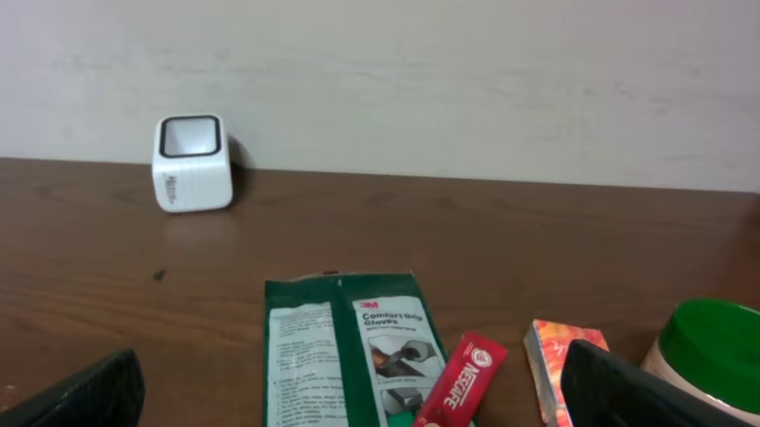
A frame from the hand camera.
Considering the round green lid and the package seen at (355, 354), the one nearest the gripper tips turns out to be the package.
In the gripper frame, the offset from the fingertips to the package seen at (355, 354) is 7 millimeters right, 136 millimeters down and 165 millimeters forward.
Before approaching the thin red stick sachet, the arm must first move 71 millimeters right and 137 millimeters down.
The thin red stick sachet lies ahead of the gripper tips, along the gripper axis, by 127 millimeters.
